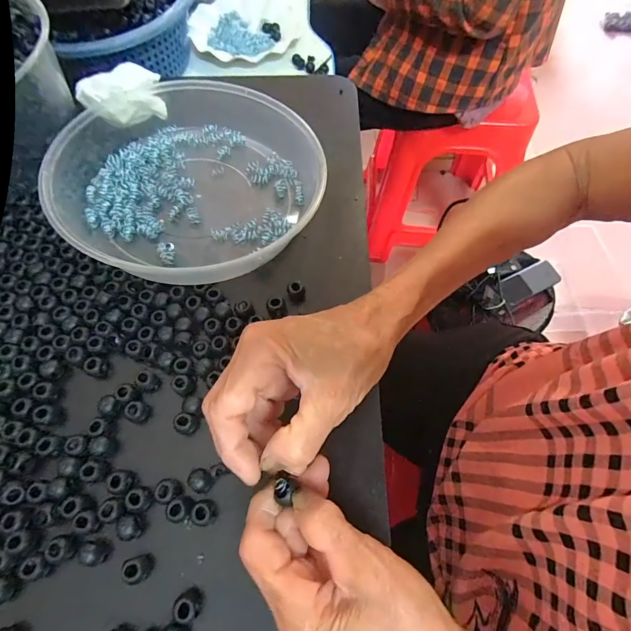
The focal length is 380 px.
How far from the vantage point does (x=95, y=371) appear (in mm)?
283

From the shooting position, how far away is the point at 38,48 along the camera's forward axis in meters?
0.337

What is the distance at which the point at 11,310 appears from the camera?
0.305 m

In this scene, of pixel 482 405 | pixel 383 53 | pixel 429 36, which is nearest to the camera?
pixel 482 405

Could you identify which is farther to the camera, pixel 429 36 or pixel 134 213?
pixel 429 36

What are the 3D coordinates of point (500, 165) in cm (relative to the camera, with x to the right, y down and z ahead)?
(44.2, -35.9, 90.0)

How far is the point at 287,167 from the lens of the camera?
14.74 inches

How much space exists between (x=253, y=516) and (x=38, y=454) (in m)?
0.165

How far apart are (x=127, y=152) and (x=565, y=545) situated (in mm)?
463

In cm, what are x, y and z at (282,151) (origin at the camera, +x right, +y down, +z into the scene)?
(-3.5, -16.9, 39.0)

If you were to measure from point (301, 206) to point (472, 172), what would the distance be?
1261 millimetres

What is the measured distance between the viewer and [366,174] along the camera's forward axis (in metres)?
1.342

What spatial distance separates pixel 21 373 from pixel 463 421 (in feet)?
1.248

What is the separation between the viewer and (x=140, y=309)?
30.5 cm

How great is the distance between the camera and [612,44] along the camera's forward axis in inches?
71.54

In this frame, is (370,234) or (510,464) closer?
(510,464)

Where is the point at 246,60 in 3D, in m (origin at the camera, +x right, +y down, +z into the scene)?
(-0.112, -0.414, 0.612)

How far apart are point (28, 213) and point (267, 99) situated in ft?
0.815

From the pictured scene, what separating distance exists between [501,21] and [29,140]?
26.54 inches

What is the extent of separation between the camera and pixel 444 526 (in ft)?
1.117

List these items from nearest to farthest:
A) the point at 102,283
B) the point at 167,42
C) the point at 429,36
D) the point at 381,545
the point at 381,545
the point at 102,283
the point at 167,42
the point at 429,36

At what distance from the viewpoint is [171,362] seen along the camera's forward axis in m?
0.284

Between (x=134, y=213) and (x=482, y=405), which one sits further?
(x=482, y=405)
